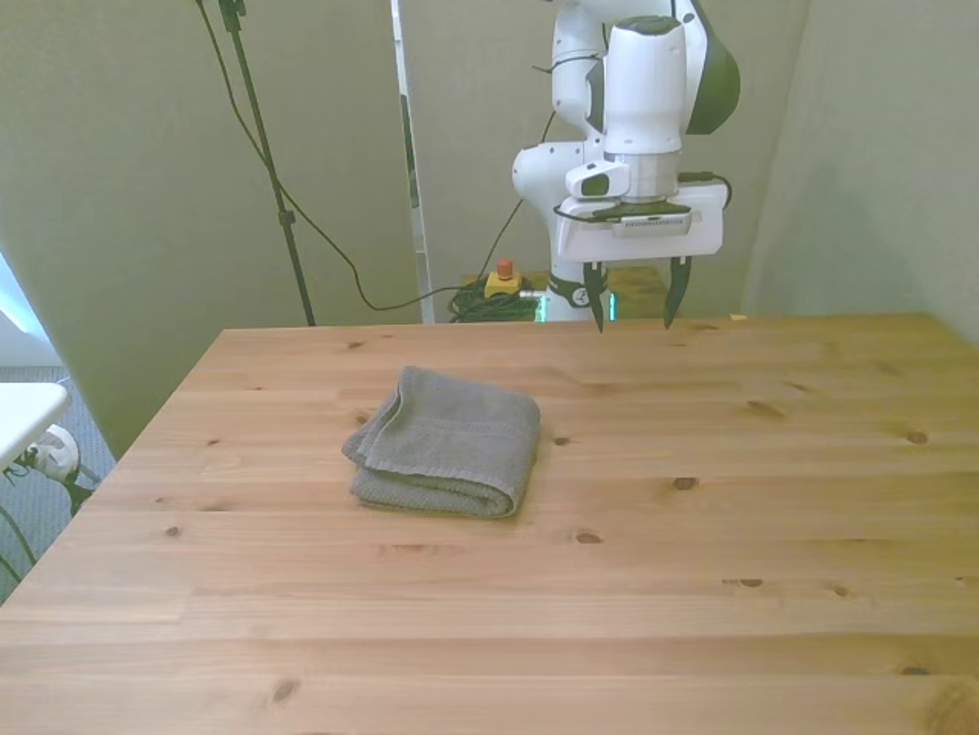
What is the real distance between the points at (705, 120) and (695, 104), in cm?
2.5
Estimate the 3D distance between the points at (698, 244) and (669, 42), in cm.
22.4
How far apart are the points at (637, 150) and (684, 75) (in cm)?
8.5
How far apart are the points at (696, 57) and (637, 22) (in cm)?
11.5
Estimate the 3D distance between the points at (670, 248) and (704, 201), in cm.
6.4
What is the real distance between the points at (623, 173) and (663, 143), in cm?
5.0
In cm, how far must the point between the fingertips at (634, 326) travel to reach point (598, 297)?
6.9
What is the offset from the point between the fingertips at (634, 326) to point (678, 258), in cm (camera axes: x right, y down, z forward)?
4.1, -8.0, -5.4
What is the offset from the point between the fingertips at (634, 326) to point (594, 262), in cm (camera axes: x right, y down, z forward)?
-6.1, -7.5, -5.2
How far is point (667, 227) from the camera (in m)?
0.71
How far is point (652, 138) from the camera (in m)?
0.64
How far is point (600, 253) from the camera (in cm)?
72.4
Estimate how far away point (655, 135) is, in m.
0.64
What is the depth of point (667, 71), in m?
0.61
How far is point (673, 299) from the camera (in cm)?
76.1
